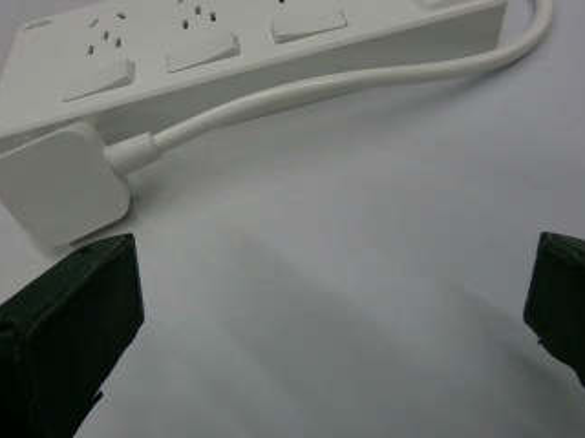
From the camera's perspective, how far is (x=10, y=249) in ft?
0.504

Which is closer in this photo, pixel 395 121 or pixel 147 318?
pixel 147 318

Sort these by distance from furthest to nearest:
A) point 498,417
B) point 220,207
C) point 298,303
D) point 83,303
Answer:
1. point 220,207
2. point 298,303
3. point 498,417
4. point 83,303

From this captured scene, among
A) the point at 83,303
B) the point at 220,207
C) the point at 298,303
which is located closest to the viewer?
the point at 83,303

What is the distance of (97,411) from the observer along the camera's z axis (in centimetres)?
11.3

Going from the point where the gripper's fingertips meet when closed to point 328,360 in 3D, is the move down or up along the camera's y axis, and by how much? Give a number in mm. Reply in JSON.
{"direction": "down", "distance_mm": 33}

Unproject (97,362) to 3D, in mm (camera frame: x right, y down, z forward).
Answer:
(-35, 26, 72)

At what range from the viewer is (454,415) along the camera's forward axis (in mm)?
99

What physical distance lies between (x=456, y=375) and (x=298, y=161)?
0.297 ft

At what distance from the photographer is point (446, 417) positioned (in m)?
0.099

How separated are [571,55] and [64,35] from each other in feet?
0.741

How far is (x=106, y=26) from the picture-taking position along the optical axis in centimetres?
18.7

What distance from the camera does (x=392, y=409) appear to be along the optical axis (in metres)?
0.102

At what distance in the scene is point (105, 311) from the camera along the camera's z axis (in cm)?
7.4

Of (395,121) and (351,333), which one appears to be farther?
(395,121)

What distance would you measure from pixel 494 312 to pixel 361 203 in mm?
53

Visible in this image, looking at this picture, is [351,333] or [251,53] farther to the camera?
[251,53]

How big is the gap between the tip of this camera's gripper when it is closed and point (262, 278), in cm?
2.9

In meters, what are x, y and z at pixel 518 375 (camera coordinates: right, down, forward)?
(0.058, 0.040, 0.102)

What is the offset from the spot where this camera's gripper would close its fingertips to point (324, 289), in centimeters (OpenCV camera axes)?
(0.0, 1.5, 1.1)

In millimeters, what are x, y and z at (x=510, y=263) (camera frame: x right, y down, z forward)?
(65, 13, 118)

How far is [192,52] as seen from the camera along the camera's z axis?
6.37 inches

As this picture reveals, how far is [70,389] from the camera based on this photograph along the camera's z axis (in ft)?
0.212

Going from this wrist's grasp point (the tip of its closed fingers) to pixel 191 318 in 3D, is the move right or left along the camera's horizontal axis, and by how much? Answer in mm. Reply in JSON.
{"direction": "left", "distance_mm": 41}

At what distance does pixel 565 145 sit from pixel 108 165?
0.160 m

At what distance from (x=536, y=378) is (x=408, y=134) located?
9.2 cm
